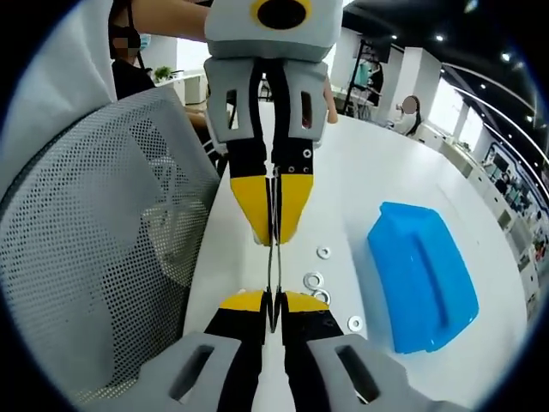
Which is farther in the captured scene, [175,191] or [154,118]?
[175,191]

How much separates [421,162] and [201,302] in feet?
2.395

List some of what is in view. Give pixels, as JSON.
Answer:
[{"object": "tweezers", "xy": [274, 249]}]

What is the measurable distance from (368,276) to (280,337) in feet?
0.373

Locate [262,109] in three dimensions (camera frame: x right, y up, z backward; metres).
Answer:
(-0.047, 0.354, -0.568)

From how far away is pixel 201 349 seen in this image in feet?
0.155

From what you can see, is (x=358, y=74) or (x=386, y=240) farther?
(x=358, y=74)

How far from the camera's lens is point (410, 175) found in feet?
1.228

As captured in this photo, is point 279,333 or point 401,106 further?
point 401,106

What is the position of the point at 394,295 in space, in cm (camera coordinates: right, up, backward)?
(11.7, -8.5, -13.8)

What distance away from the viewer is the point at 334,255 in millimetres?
189

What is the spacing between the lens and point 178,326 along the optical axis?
0.484ft

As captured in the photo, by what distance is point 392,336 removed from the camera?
0.394 ft

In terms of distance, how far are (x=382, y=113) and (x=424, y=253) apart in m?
4.746

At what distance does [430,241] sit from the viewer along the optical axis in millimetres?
191

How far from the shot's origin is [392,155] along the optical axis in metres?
0.444

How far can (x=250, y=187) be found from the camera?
10.2 cm

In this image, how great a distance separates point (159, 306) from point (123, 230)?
0.088m
